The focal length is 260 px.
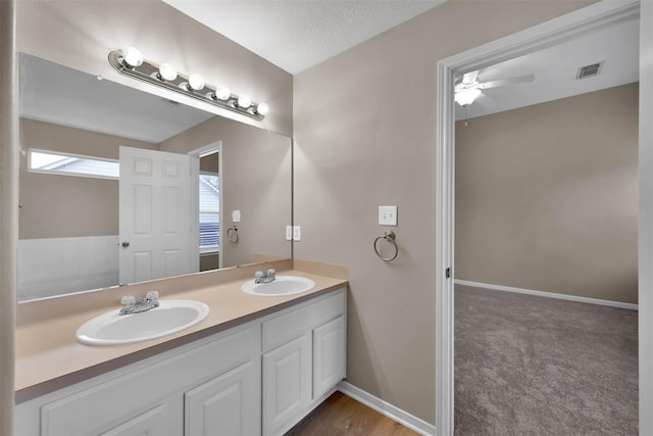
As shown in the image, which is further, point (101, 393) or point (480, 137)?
point (480, 137)

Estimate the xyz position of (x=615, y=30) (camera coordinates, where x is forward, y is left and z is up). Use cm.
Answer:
(225, -249, 162)

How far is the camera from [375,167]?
5.63 ft

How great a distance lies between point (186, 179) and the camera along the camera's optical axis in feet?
5.37

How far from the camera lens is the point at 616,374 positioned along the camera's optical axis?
1.98 metres

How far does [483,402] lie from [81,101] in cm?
286

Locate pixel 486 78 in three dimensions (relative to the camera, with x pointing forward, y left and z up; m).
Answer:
(2.98, -1.82, 1.59)

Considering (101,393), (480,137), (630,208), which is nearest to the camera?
(101,393)

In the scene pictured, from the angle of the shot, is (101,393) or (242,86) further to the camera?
(242,86)

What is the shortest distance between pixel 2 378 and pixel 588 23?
2093mm

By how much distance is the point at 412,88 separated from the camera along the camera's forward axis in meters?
1.57

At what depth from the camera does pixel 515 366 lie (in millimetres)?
2123

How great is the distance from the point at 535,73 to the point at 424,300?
10.1 feet

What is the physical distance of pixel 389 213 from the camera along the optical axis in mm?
1648

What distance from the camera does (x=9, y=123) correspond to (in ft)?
1.46

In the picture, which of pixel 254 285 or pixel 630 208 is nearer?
pixel 254 285

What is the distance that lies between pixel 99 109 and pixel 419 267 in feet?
6.19

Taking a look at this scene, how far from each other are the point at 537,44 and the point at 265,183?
5.88 feet

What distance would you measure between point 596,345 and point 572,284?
153cm

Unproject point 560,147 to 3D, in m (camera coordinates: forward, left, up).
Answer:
(3.67, -3.28, 0.99)

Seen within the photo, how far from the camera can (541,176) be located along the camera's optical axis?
381cm

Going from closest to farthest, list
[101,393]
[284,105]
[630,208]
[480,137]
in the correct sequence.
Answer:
[101,393] → [284,105] → [630,208] → [480,137]

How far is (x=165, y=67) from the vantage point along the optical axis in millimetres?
1398
